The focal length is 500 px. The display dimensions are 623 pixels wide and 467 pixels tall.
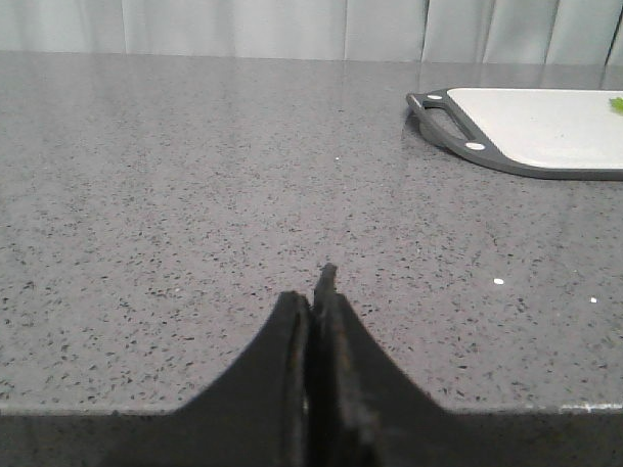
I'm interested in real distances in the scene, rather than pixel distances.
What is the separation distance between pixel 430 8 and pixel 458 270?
557 millimetres

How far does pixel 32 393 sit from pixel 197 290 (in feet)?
0.257

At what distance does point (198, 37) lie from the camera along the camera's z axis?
0.716 metres

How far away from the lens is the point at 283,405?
0.072m

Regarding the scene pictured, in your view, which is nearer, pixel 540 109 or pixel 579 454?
pixel 579 454

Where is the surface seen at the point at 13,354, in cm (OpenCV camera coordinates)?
(-11.8, 4.8, 20.4)

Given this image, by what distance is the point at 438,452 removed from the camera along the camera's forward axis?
6.2cm

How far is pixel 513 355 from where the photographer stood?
20.9 cm

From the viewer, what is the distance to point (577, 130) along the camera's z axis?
0.446 m

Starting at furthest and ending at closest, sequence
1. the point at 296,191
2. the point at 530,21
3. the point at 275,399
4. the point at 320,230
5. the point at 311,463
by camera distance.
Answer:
1. the point at 530,21
2. the point at 296,191
3. the point at 320,230
4. the point at 311,463
5. the point at 275,399

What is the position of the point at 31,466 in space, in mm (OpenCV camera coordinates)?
(-102, 85, 188)

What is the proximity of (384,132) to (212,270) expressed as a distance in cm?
25.1

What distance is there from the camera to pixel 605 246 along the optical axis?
0.938 feet

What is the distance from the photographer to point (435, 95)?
0.540 m

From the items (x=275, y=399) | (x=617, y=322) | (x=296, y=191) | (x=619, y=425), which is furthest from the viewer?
(x=296, y=191)

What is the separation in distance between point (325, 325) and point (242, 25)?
2.259 feet

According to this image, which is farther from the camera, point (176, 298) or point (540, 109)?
point (540, 109)

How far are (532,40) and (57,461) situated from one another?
778 mm

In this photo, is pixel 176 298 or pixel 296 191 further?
pixel 296 191

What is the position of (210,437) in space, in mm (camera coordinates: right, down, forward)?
(-12, 24, 61)

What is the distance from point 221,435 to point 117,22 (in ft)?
2.502

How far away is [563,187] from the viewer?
0.356 m

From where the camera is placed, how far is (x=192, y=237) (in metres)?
0.284
